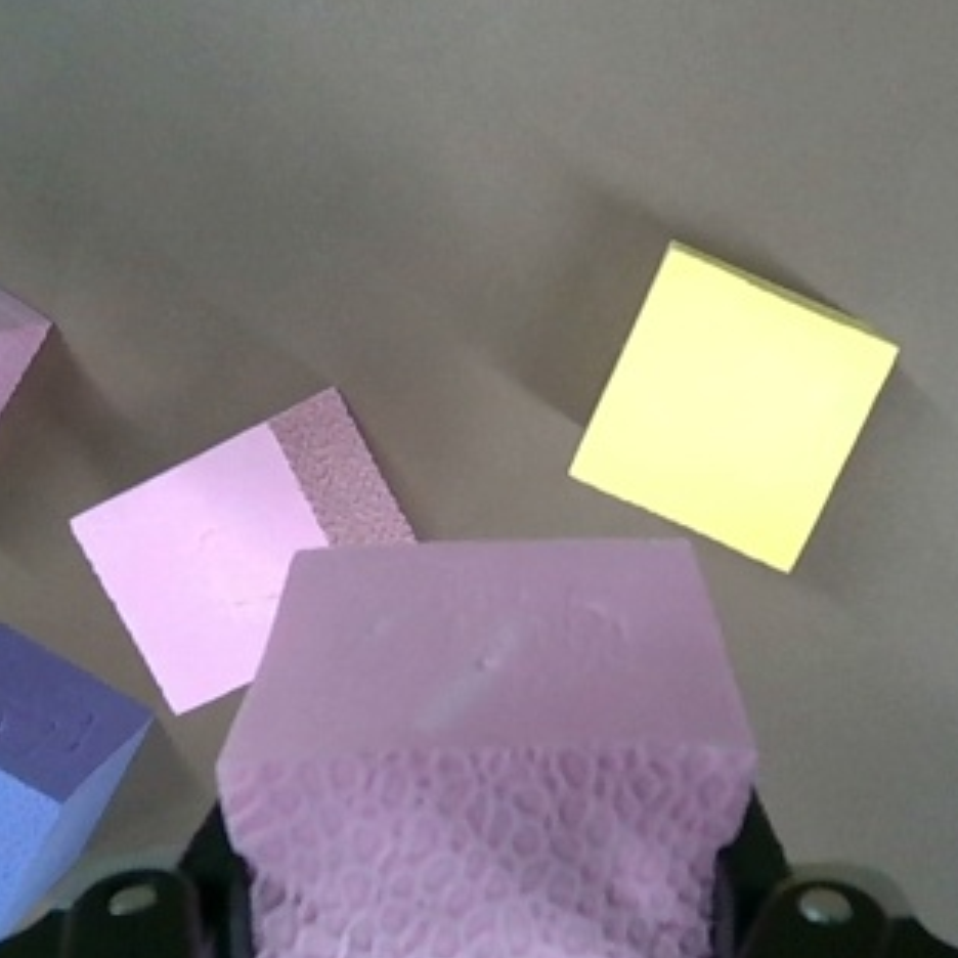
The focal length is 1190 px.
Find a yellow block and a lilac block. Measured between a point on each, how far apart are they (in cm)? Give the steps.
Yellow block: pixel (741, 391), depth ≈ 28.9 cm
Lilac block: pixel (489, 753), depth ≈ 12.3 cm
Difference in the image plane ≈ 6.2 cm
Depth difference = 28.9 − 12.3 = 16.6 cm
Straight-line distance = √(difference in the image plane² + depth difference²) = √(6.2² + 16.6²) = 17.7 cm
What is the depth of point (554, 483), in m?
0.359
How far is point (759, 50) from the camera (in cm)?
33.6
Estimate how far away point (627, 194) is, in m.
0.345
